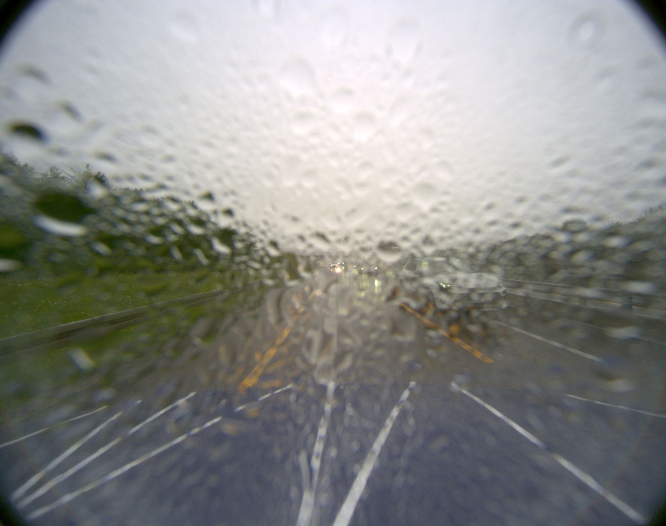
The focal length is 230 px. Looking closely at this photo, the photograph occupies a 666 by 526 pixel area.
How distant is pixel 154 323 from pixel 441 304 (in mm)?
6828

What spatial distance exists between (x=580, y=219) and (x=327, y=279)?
4665 centimetres

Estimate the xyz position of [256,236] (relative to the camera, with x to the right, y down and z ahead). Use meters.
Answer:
(-18.46, -6.95, 55.26)

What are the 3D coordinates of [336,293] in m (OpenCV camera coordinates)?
(0.10, 1.42, 12.14)

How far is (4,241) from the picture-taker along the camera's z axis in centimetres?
1946

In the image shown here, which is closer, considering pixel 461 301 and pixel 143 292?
pixel 461 301

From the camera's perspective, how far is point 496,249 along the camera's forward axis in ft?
174

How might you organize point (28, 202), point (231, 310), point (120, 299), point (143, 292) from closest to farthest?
point (231, 310) < point (120, 299) < point (143, 292) < point (28, 202)

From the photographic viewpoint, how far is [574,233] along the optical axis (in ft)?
130

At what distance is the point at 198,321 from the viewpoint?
6.06 meters

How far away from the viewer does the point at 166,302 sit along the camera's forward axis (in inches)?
421

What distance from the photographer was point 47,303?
9.13m

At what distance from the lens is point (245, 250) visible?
51387 mm

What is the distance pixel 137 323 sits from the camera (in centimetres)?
446

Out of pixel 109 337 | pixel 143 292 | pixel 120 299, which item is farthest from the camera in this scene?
pixel 143 292

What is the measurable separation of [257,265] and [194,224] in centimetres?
1634

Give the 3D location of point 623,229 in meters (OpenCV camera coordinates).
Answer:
(39.81, -4.88, 32.16)

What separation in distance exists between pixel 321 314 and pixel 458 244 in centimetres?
445

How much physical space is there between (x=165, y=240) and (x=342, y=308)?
118 ft

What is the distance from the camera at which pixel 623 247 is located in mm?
30451

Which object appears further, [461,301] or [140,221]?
[140,221]

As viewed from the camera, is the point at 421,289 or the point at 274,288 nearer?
the point at 421,289

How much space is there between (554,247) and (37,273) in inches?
2657
